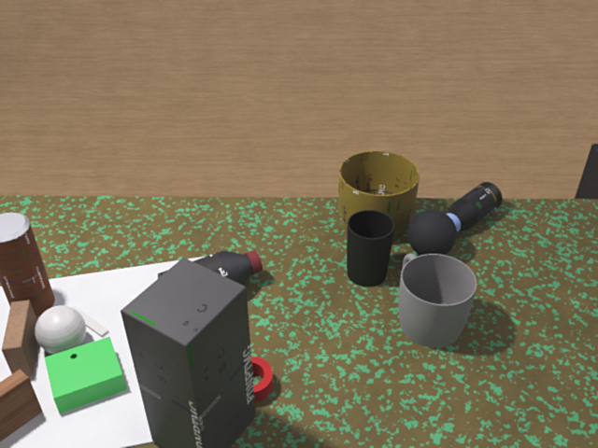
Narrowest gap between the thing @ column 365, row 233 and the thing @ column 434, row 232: 39 millimeters
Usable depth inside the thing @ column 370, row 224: 78 millimeters
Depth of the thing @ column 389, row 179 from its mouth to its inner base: 84 millimeters
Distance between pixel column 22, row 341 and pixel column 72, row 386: 80 millimeters
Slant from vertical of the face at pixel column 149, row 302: 90°
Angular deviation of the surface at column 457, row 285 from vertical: 3°
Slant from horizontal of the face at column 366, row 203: 89°
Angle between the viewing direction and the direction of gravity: 51°
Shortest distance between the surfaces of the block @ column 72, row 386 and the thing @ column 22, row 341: 19 millimeters
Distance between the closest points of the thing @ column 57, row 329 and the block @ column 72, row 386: 4 millimeters
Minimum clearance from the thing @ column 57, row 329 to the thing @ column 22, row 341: 6 millimeters
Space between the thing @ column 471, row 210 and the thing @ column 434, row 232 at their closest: 7 millimeters
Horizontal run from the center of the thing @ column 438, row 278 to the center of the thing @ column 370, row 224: 117 millimeters
